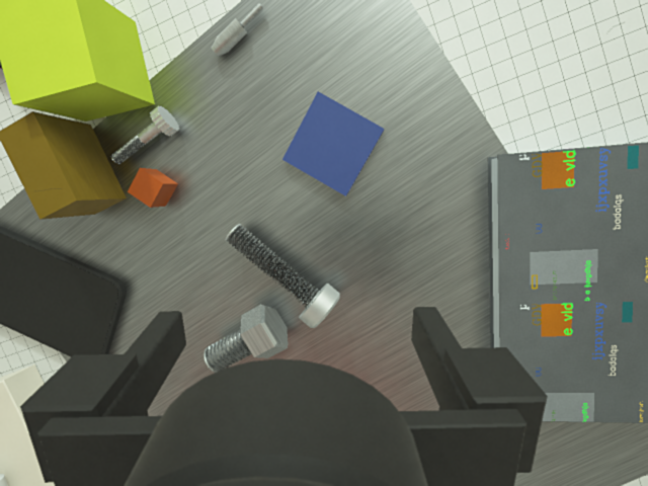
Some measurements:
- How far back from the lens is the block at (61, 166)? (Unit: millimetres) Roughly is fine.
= 231
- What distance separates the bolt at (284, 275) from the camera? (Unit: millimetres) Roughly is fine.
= 247
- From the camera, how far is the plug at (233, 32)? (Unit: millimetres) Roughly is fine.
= 240
